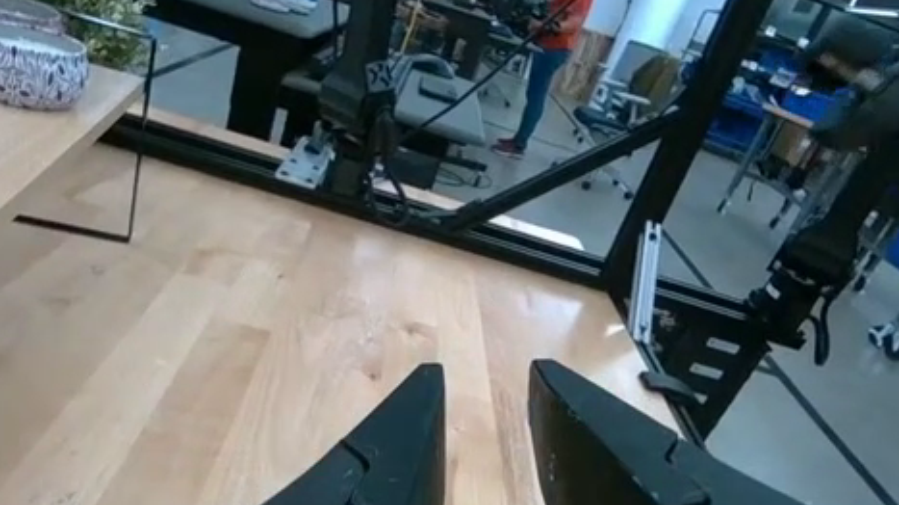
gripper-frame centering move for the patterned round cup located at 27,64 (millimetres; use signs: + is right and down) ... -234, -48
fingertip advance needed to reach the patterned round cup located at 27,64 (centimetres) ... 26.8
